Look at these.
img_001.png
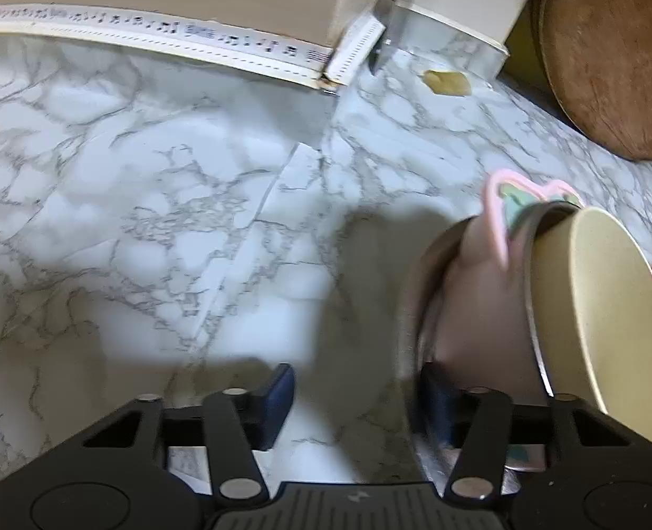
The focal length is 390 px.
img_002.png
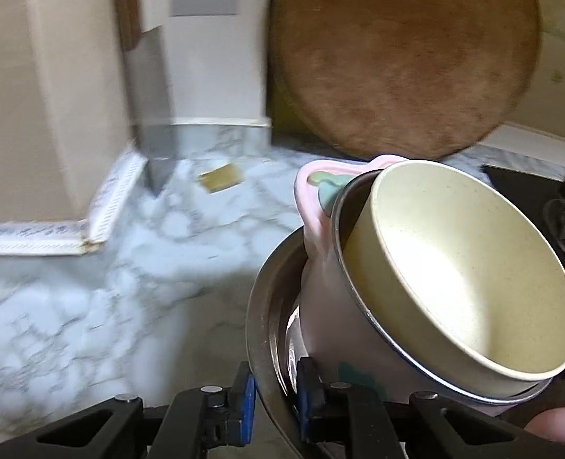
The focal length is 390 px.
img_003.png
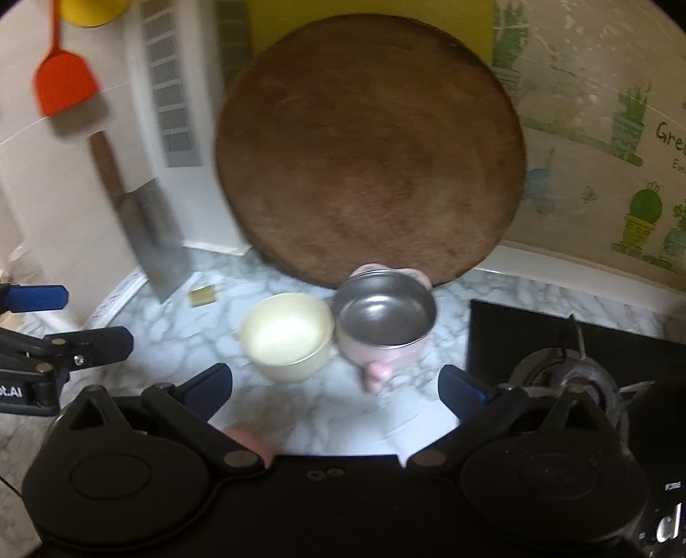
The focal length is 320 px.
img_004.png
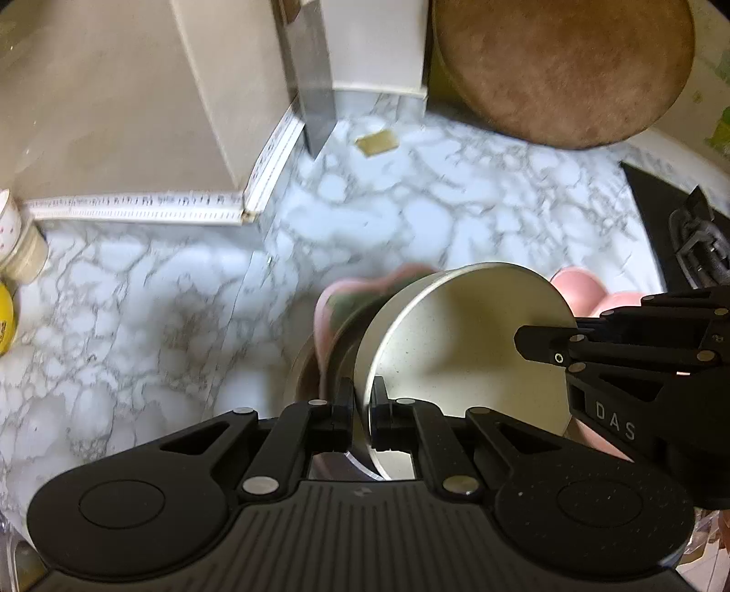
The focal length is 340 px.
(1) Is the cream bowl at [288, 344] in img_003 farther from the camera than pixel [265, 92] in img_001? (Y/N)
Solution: Y
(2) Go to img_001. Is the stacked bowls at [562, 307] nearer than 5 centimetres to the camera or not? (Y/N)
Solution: N
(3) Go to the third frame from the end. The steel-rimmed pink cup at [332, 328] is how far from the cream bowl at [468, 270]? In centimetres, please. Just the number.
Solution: 9.1
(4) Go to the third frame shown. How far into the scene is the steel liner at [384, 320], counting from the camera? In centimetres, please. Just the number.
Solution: 40.6
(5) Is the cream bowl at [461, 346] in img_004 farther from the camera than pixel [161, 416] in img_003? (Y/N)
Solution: Y
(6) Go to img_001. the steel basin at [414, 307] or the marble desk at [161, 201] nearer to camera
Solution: steel basin
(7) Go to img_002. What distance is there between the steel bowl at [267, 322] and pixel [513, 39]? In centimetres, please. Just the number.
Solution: 52.9
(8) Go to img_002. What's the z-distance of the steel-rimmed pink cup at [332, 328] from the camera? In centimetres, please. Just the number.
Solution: 12.2
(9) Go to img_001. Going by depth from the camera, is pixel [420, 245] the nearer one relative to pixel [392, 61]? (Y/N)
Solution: Y
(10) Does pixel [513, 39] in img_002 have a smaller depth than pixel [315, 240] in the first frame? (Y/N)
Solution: N
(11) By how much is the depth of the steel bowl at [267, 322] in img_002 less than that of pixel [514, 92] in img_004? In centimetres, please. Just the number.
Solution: 21.3
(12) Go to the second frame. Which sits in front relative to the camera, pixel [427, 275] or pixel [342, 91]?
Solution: pixel [427, 275]
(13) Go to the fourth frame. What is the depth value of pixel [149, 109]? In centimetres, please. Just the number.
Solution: 19.5
